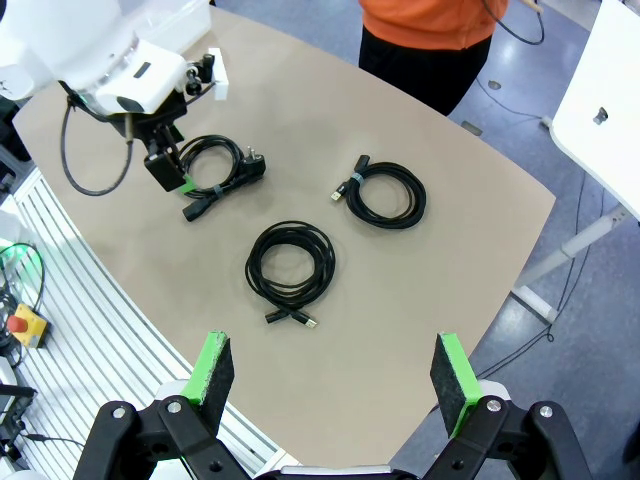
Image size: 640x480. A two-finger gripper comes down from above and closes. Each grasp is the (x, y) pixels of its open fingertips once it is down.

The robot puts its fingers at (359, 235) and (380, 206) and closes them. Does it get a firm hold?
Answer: Yes

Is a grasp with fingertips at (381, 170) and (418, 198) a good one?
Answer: No

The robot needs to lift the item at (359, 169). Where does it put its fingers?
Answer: [[346, 218], [369, 188]]

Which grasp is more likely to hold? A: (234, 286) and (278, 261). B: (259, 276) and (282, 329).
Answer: A

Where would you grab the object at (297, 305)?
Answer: [[264, 308], [277, 277]]

